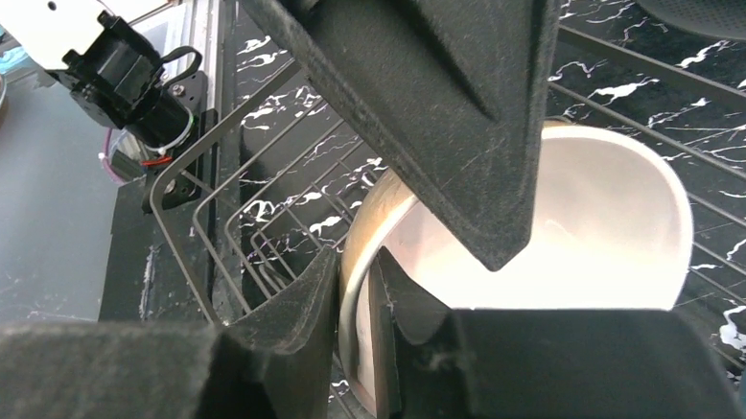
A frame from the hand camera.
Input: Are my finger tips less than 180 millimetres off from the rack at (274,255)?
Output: no
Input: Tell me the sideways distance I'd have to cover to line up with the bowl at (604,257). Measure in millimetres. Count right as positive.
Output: 101
